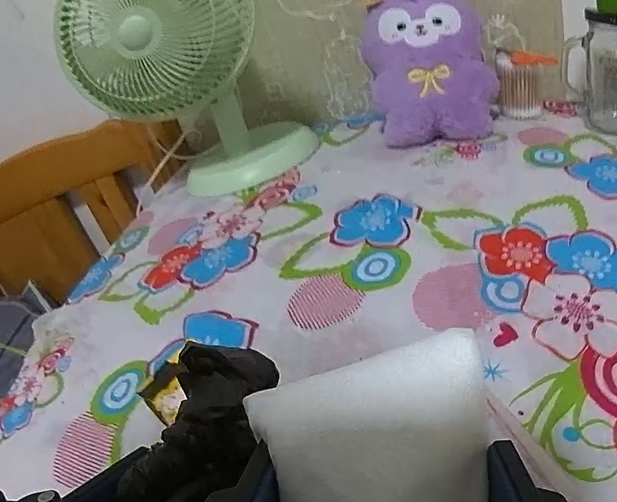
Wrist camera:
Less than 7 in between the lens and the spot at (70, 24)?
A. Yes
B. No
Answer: B. No
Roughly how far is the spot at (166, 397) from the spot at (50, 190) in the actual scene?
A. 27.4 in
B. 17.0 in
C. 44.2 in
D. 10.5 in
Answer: A. 27.4 in
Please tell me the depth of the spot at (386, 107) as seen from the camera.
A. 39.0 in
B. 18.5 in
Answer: B. 18.5 in
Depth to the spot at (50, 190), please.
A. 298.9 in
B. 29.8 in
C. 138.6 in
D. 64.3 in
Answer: B. 29.8 in
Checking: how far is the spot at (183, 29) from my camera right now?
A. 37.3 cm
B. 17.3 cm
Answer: A. 37.3 cm
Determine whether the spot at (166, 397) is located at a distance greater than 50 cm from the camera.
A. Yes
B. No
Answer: B. No
